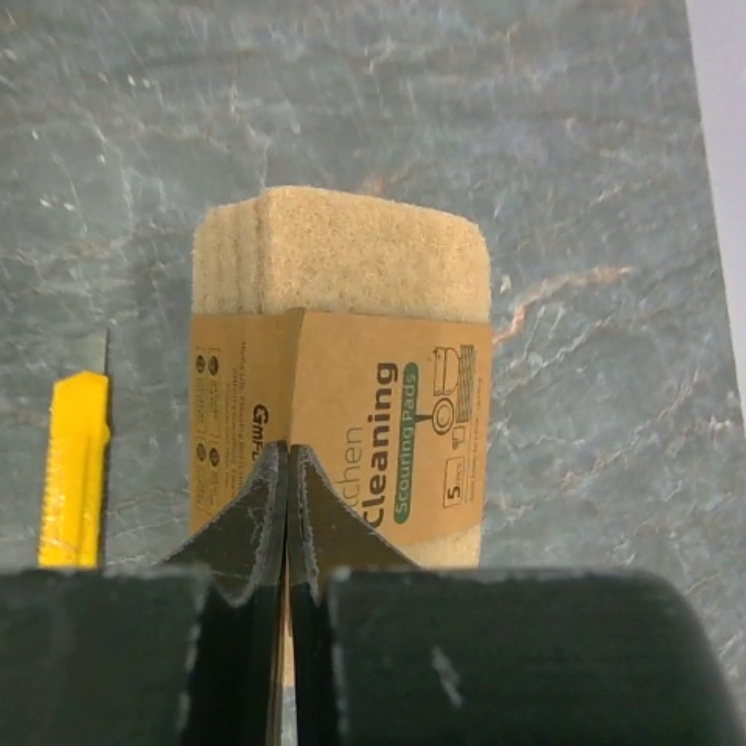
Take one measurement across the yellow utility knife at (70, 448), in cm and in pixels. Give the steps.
True span ≈ 2.3 cm
Edges: (48, 447), (104, 451)
Span in the image = √((104 - 48)² + (451 - 447)²) = 56 px
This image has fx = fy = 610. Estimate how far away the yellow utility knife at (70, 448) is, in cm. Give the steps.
Distance from the camera = focal length × true span / span in the image = 610 × 2.3 / 56 = 25.1 cm
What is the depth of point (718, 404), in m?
0.399
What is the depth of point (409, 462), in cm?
18.2
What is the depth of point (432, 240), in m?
0.196
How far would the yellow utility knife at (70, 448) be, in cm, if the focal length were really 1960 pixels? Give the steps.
Distance from the camera = focal length × true span / span in the image = 1960 × 2.3 / 56 = 80.5 cm
